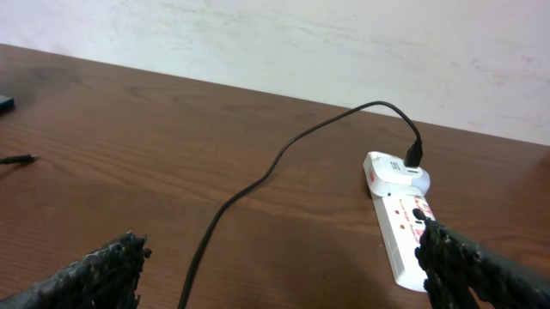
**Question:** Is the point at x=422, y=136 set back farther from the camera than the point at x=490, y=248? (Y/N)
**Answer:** Y

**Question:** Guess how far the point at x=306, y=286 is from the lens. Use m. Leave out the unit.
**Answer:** 0.259

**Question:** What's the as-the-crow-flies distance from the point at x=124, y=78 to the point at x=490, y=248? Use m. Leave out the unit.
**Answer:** 0.669

